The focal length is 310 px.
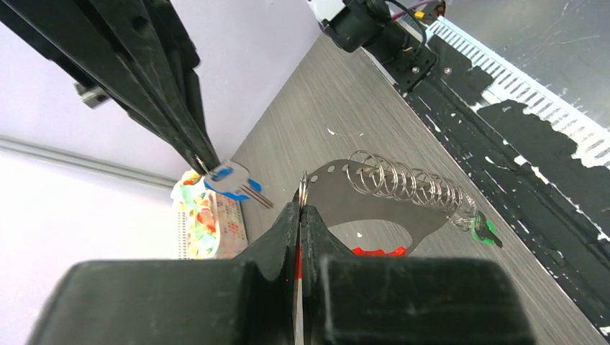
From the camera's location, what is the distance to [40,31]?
0.134m

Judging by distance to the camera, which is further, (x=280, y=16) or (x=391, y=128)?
(x=280, y=16)

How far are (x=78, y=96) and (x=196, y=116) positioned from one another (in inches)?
30.80

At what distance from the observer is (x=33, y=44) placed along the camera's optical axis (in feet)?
0.492

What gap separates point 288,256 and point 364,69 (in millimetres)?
593

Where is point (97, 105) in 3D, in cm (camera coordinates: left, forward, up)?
(13.4, 19.9, 4.5)

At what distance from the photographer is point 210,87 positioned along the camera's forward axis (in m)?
0.843

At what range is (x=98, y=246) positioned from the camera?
0.784 m

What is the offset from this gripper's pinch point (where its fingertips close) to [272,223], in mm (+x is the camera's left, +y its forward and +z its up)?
(73, 575, -97)

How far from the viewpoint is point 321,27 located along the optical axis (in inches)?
19.33

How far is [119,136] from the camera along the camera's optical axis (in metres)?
0.880

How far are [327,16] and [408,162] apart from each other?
25.3 cm

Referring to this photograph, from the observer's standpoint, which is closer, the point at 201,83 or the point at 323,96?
the point at 323,96

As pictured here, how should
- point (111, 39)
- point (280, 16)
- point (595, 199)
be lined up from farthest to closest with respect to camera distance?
point (280, 16) > point (595, 199) > point (111, 39)

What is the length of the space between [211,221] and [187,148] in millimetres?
574

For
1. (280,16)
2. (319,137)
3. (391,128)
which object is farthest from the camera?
(280,16)

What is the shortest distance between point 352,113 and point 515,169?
0.314 meters

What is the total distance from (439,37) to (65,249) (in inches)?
36.04

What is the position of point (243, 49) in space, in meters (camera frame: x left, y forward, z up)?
(0.156, 0.791, 0.320)

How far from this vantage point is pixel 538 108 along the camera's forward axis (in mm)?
358

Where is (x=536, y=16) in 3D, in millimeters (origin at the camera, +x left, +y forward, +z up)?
(-291, 386, 199)

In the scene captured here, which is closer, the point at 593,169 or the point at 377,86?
the point at 593,169

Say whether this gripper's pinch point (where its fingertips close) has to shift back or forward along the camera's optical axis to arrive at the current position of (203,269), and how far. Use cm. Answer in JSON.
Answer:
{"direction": "back", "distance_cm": 11.5}

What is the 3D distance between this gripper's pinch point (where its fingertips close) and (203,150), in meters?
0.065

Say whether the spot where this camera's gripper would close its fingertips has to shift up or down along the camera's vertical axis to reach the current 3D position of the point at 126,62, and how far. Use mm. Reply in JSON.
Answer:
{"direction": "up", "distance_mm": 73}

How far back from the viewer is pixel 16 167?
2.585 feet

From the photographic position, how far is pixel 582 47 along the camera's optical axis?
1.117 feet
